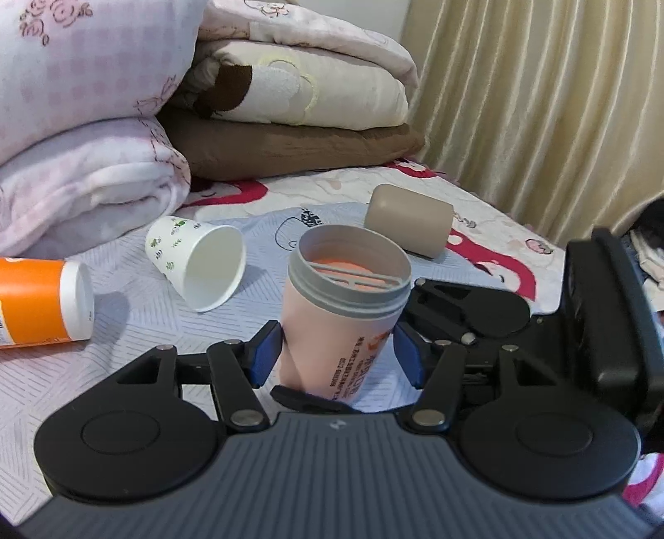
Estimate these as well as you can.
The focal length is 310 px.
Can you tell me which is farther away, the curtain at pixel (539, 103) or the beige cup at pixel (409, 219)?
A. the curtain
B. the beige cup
A

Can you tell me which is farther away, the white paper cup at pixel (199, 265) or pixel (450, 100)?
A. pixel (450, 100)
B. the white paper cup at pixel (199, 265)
A

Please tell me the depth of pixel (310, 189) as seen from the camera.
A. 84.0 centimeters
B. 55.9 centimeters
B

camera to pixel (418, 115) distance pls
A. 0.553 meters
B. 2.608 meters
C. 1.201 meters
C

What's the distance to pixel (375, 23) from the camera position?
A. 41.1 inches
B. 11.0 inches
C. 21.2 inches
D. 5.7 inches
A

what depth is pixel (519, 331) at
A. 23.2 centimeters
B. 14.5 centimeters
B

